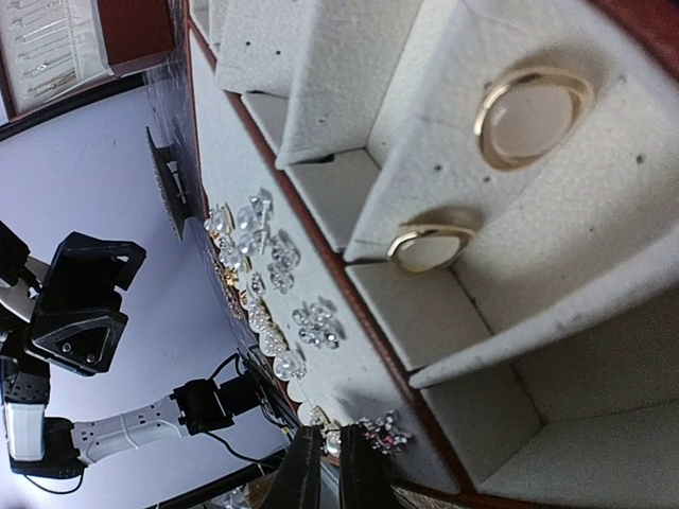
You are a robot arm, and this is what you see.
Question: Which object, the point at x=294, y=305 or the point at x=318, y=206, has more distance to the camera?
Answer: The point at x=294, y=305

Question: Tell me if the point at x=118, y=407 is nearer to the camera than 20 inches. Return a boolean.
Answer: False

Question: Work out which of the point at x=132, y=457 and the point at x=57, y=280 is closer to the camera.
Answer: The point at x=57, y=280

Question: Checking: how far is the point at x=243, y=173 from the point at x=132, y=457? Use inches. Don't use digits.
Answer: Thirty-four inches

Question: Give me the depth of the point at x=243, y=173. Use inches. Don't use digits.
Answer: Four inches

Question: So is the point at x=350, y=417 further from the camera than 8 inches, would you say? Return a boolean.
Answer: False

Question: Checking: how far is the point at x=118, y=407 from the point at x=294, y=305? Use inches. Don't use digits.
Answer: Thirty-three inches

